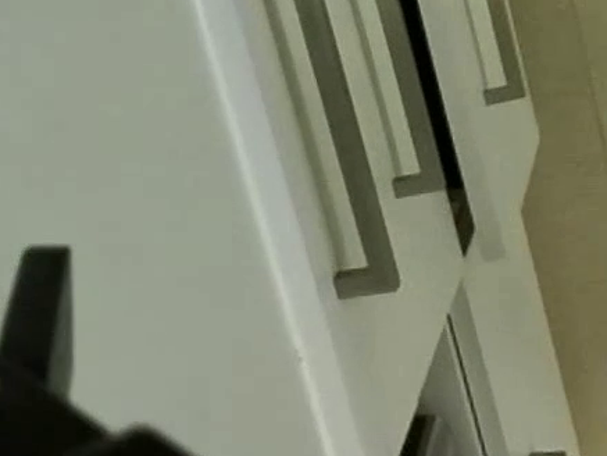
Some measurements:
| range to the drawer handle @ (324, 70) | 52 cm |
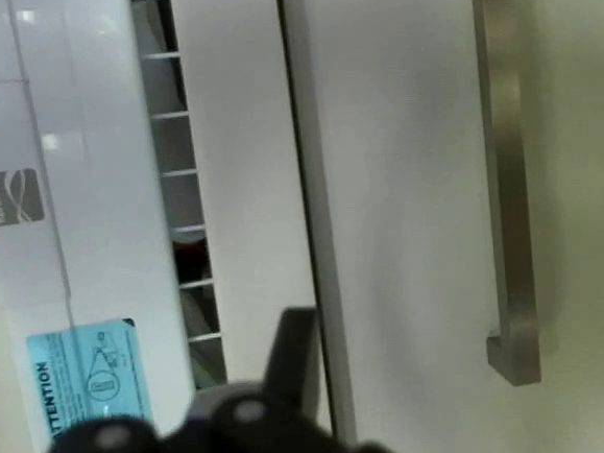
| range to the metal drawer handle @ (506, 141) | 28 cm |
